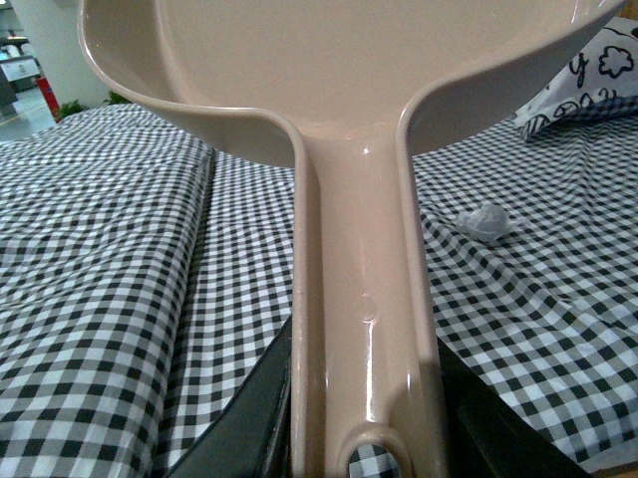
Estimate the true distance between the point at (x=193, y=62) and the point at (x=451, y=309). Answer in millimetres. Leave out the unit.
329

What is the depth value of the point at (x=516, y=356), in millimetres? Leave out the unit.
352

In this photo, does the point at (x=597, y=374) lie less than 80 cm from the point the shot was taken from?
yes

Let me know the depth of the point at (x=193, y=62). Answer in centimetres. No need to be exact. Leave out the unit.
21

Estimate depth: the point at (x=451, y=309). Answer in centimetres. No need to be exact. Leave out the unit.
41

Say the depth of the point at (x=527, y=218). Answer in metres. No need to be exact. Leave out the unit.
0.54

